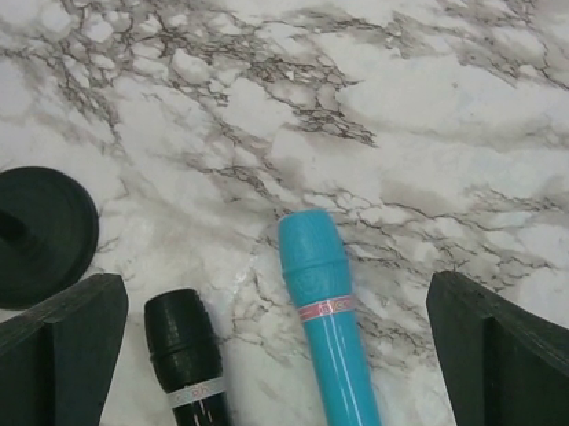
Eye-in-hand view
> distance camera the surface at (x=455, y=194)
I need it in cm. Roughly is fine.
39 cm
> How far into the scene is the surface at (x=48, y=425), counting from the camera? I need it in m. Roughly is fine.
0.11 m
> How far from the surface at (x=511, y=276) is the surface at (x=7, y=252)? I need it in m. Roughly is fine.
0.36 m
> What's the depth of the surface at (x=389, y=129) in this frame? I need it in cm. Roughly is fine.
41 cm
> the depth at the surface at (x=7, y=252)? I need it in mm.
396 mm
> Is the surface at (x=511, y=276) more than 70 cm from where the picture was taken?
no
